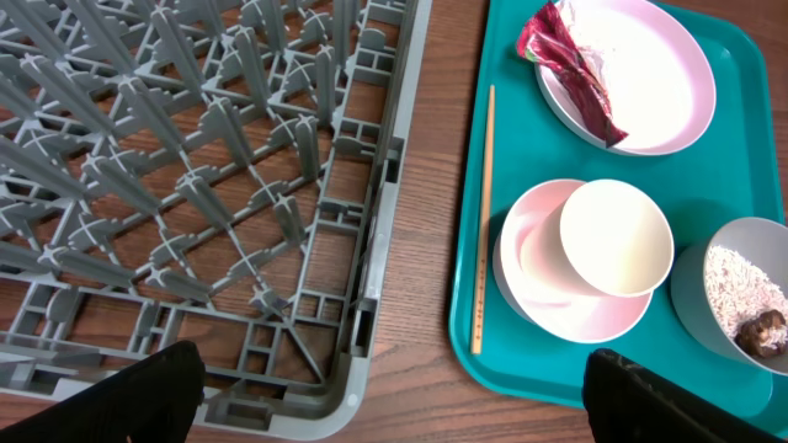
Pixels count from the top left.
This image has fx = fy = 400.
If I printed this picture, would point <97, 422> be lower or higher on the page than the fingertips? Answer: lower
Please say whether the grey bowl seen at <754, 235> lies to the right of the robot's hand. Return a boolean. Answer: true
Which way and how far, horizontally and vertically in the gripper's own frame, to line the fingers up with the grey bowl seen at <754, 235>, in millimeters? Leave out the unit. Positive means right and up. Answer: 302, -84
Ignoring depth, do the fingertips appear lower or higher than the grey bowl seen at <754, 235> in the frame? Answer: lower
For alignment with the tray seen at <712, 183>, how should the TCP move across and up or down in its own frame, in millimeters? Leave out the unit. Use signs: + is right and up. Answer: 306, -62
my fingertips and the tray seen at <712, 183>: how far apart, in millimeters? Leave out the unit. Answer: 426
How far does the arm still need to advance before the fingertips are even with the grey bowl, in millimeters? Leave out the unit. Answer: 224
